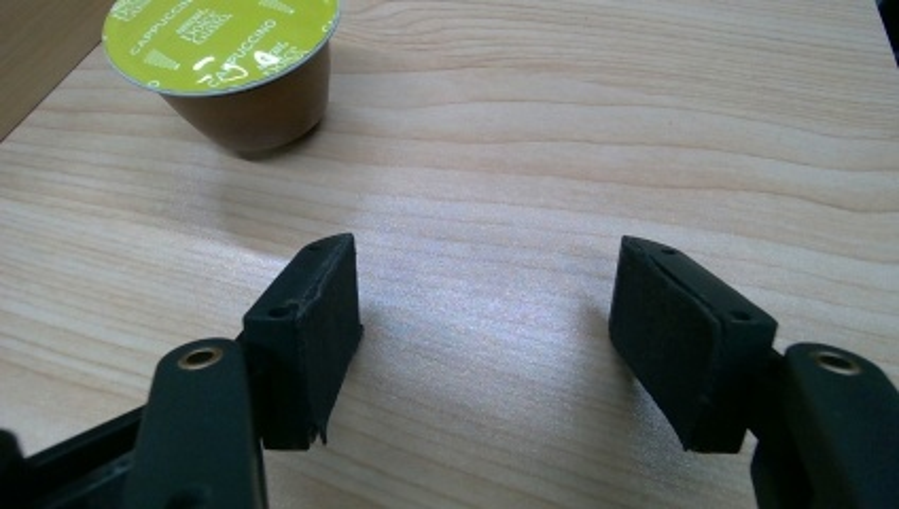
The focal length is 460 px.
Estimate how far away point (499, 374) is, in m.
0.10
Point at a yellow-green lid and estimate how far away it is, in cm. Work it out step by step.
Location: (189, 47)
Opposite edges: (104, 47), (319, 47)
Apparent size = 319 - 104 = 215 px
True size ≈ 4.7 cm
Depth = focal length * true size / apparent size = 460 * 4.7 / 215 = 10.1 cm
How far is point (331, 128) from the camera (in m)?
0.14
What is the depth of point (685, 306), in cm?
6.9
